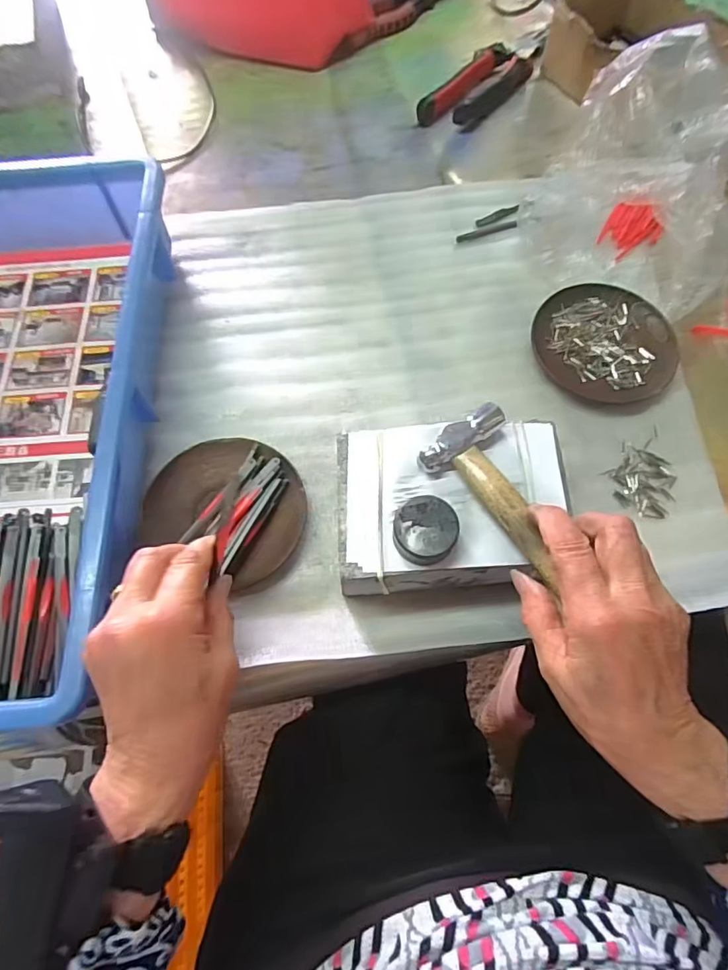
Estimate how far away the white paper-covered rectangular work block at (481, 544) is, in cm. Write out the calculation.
Opposite edges: (338, 505), (570, 505)
Actual size parallel to the image plane ≈ 15.6 cm
Size in pixels = 570 − 338 = 232 px
Focal length ≈ 530 px
Distance = focal length × actual size / size in pixels = 530 × 15.6 / 232 = 35.6 cm
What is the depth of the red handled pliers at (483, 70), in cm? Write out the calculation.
Opposite edges: (427, 127), (542, 29)
Actual size parallel to the image plane ≈ 17.0 cm
Size in pixels = √((542 − 427)² + (127 − 29)²) = 151 px
Distance = focal length × actual size / size in pixels = 530 × 17.0 / 151 = 59.7 cm
